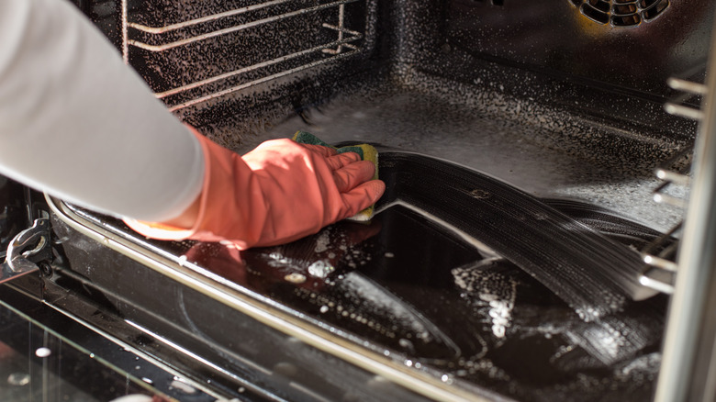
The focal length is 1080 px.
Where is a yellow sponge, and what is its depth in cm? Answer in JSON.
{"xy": [356, 149], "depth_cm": 110.8}
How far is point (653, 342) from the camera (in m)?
0.850
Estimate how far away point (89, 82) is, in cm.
76.2
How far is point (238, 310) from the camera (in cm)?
89.2
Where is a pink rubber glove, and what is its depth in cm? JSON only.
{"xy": [272, 194], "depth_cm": 93.8}
